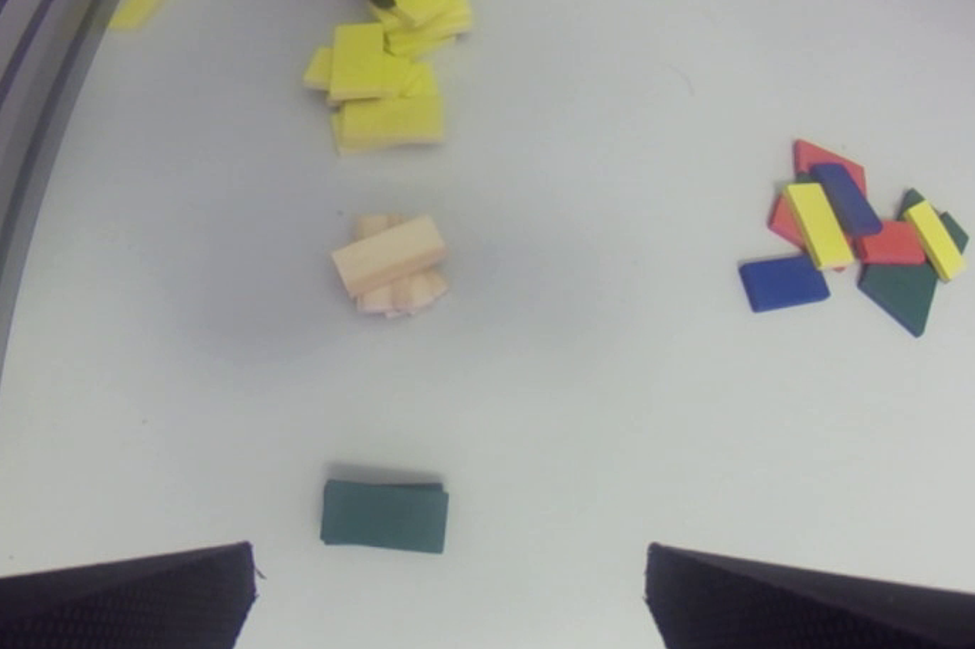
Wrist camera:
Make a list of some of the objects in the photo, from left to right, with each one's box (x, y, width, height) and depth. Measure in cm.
1. dark green block: [321, 480, 128, 74], 21.6 cm
2. yellow block: [328, 23, 61, 81], 24.3 cm
3. light wooden block: [331, 216, 115, 82], 23.4 cm
4. yellow block: [340, 95, 103, 51], 25.1 cm
5. blue block: [739, 256, 91, 56], 25.2 cm
6. yellow block: [786, 183, 68, 87], 25.2 cm
7. blue block: [809, 163, 74, 74], 25.2 cm
8. red block: [857, 220, 70, 46], 25.7 cm
9. dark green block: [858, 264, 80, 73], 25.7 cm
10. yellow block: [903, 200, 63, 81], 25.7 cm

